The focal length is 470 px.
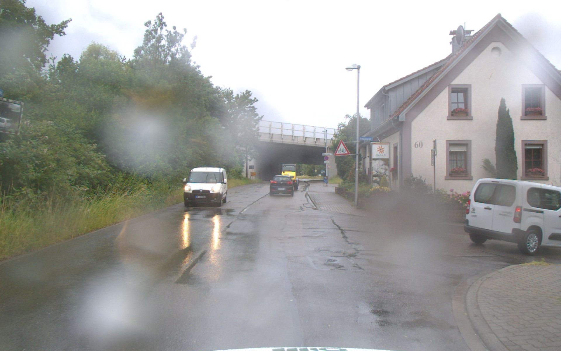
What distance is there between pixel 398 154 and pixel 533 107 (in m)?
8.63

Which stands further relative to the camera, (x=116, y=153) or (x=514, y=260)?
(x=116, y=153)

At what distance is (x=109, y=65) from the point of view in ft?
92.9

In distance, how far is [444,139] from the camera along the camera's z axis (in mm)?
23284

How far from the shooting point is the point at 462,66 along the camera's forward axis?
76.4ft

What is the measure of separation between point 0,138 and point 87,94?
43.8ft

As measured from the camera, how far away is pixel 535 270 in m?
8.24

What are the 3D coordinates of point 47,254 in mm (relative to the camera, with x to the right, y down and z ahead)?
(-5012, 1651, 9969)

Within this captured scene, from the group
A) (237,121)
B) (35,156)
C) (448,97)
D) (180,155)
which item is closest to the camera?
(35,156)

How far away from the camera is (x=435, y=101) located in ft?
76.6

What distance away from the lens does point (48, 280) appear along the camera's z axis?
11529 millimetres

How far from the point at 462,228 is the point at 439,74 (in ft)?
40.2

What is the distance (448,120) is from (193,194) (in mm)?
12829

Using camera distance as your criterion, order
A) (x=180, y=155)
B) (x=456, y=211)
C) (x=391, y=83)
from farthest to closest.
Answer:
(x=180, y=155), (x=391, y=83), (x=456, y=211)

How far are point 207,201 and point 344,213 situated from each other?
6279mm

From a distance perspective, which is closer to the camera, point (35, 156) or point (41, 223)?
point (41, 223)

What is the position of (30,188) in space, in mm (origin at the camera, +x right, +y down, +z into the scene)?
(-5795, 344, 10723)

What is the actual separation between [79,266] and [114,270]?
19.8 feet

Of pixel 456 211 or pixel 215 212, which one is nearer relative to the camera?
pixel 456 211

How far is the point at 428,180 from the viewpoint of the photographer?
23286mm

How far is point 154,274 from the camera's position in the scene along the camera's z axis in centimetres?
699

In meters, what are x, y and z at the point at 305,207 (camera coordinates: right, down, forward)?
(0.97, 1.56, 22.04)

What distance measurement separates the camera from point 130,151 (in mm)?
18456
